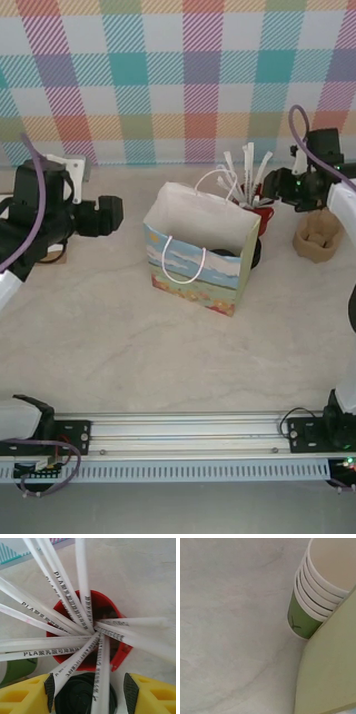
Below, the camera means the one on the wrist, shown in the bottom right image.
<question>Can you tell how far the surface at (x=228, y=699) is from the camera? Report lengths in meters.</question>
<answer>0.406 meters</answer>
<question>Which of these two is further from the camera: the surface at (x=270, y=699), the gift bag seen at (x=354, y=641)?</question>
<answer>The surface at (x=270, y=699)</answer>
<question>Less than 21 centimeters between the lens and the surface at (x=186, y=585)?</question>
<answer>No</answer>
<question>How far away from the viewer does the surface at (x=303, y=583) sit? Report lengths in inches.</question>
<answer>13.1 inches</answer>
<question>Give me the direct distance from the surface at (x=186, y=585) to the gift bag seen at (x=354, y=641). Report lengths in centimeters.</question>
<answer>29.7 centimeters</answer>
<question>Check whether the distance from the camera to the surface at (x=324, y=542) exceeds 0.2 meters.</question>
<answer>Yes</answer>
